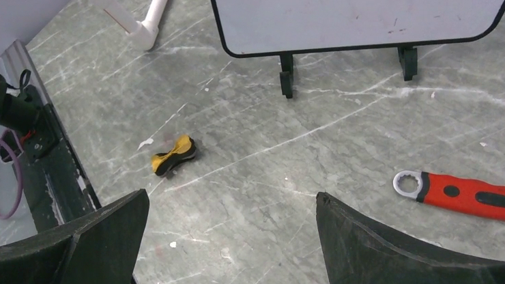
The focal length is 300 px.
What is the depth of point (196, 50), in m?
0.51
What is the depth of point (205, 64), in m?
0.50
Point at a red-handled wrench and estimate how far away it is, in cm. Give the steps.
Pixel: (475, 198)
Edge pixels: (457, 211), (463, 179)
Span in the image = √((463 − 457)² + (211 − 179)²) = 33 px
True span ≈ 3.4 cm
Distance = focal length × true span ÷ span in the image = 300 × 3.4 ÷ 33 = 30.9 cm
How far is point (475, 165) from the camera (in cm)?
31.5
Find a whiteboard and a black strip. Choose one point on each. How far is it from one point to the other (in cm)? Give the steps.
Whiteboard: at (265, 26), depth ≈ 35.4 cm
Black strip: at (424, 191), depth ≈ 31.4 cm
Difference in the image plane ≈ 25.5 cm
Depth difference = 35.4 − 31.4 = 4.0 cm
Distance = √(difference in the image plane² + depth difference²) = √(25.5² + 4.0²) = 25.8 cm
